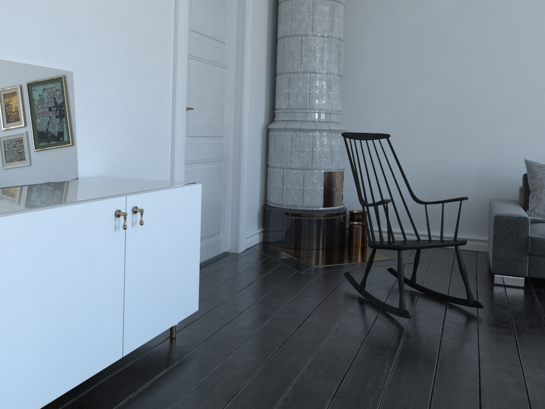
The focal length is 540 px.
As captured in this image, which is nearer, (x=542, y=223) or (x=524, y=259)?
(x=524, y=259)

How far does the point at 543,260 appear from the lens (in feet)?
11.8

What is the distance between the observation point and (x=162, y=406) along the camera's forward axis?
202 cm

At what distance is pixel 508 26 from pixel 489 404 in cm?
354

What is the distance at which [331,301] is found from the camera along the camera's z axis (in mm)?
3273

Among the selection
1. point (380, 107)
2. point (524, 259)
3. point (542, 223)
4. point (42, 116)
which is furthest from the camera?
point (380, 107)

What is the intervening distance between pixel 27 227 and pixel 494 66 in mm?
4183

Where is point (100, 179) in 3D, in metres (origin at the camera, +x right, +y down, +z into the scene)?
(-2.11, -0.31, 6.71)

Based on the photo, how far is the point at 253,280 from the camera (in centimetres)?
367

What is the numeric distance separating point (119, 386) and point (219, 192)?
2.19m

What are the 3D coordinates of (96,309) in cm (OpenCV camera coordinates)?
(-61, 36, 195)

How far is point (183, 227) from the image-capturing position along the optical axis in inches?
97.4

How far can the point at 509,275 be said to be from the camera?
3.71 meters

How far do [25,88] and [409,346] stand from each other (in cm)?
206

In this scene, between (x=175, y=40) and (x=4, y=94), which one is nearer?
(x=4, y=94)

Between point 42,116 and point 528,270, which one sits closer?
point 42,116

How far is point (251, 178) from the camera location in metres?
4.66

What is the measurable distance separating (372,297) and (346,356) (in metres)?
0.81

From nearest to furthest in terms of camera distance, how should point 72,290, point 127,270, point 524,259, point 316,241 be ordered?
1. point 72,290
2. point 127,270
3. point 524,259
4. point 316,241

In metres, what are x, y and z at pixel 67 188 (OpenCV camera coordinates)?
(-2.37, -0.19, 6.35)

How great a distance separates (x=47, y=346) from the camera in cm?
174

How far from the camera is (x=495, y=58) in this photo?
459 cm

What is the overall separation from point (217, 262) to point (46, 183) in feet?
10.5
